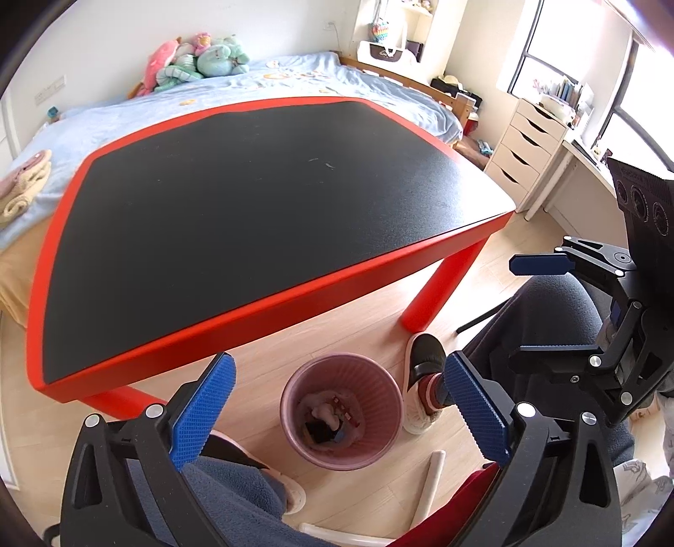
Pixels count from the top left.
What's the 3D distance pixel (453,284) to pixel (288,278)? Reply in plain English.
Measured point to point, pixel (453,284) and pixel (288,278) are 45.1 centimetres apart.
Which has the larger distance to the camera, pixel (341,280) or pixel (453,284)? Reply in plain English.
Of the two, pixel (341,280) and pixel (453,284), the farther is pixel (453,284).
How much distance separates the camera from pixel (204,316)? Reply in plain English.
The camera sees pixel (204,316) at a depth of 17.4 centimetres.
